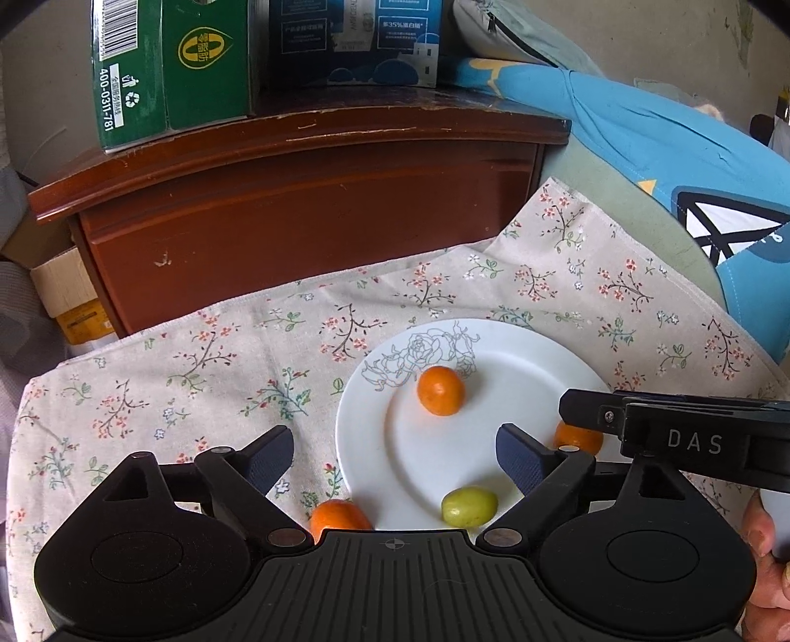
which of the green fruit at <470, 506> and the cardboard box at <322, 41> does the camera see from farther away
cardboard box
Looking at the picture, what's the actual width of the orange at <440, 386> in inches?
1.3
